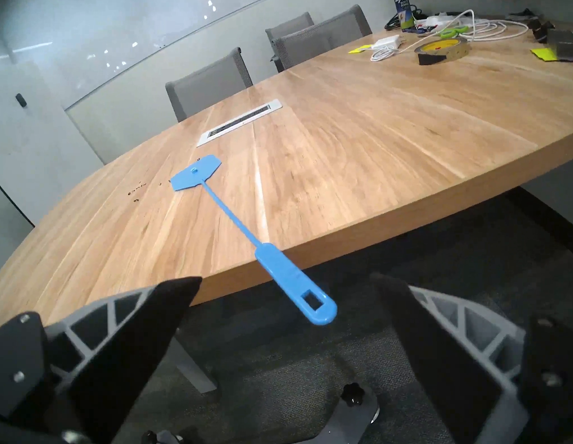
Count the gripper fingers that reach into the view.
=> There are two gripper fingers in view.
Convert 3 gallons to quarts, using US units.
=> 12 quarts
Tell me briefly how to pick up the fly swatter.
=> Grip it by the overhanging handle.
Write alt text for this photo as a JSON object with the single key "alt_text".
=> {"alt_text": "A blue fly swatter lies on a wooden conference table with its handle sticking out over the edge, seen between two gripper fingers."}
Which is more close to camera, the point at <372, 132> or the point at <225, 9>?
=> The point at <372, 132>
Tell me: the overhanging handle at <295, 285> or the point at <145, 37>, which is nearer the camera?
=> The overhanging handle at <295, 285>
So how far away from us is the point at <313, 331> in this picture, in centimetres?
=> ~101.3 cm
